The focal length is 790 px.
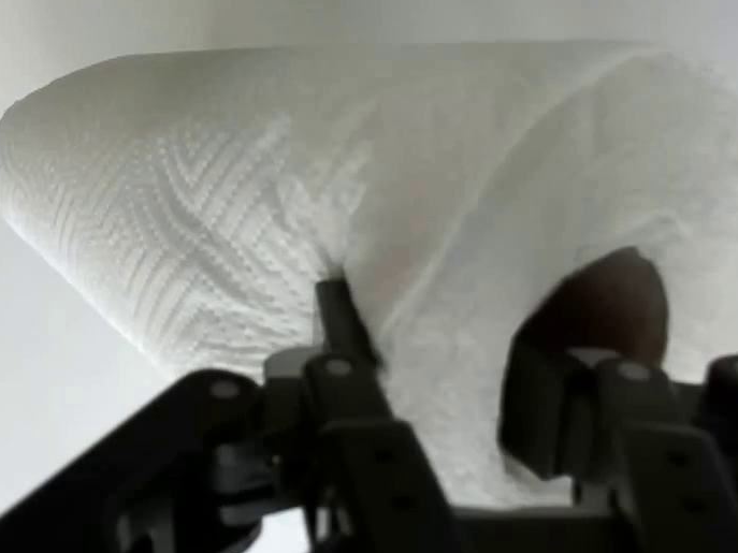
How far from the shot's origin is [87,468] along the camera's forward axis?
99mm

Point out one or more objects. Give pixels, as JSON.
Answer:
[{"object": "roll", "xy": [213, 177]}]

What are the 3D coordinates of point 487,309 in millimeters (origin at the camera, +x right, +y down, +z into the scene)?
(21, 6, 150)

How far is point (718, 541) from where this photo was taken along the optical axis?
0.087 m

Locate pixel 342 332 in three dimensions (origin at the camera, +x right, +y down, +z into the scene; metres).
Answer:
(-0.005, 0.010, 0.145)

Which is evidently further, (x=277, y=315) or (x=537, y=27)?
(x=537, y=27)

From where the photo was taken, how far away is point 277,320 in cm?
18.1

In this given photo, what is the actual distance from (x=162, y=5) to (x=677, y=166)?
0.310 meters

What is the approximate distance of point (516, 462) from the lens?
142 millimetres

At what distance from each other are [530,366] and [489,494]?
3.1cm

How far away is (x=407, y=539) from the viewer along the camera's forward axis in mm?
84

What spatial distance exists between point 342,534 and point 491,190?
2.99 inches

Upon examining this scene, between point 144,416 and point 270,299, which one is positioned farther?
point 270,299

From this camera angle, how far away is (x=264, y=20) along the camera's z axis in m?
0.388

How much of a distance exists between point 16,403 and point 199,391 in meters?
0.444

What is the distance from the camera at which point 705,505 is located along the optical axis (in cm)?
9.5

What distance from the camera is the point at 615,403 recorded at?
12.4 cm

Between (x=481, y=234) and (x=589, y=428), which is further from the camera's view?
(x=481, y=234)
